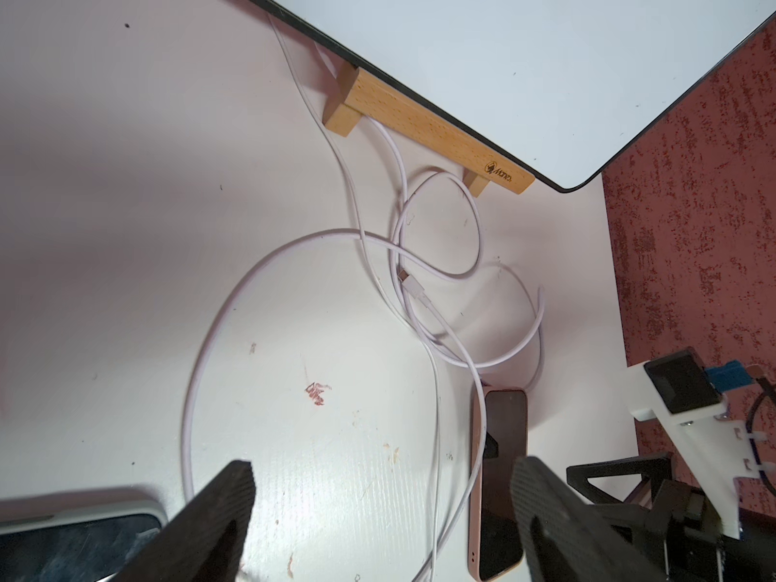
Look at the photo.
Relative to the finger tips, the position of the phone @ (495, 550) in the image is lower.
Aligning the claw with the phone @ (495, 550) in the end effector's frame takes 10 cm to the right and 24 cm down.
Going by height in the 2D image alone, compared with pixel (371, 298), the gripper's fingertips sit lower.
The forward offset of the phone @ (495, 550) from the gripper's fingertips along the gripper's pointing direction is 10 cm.
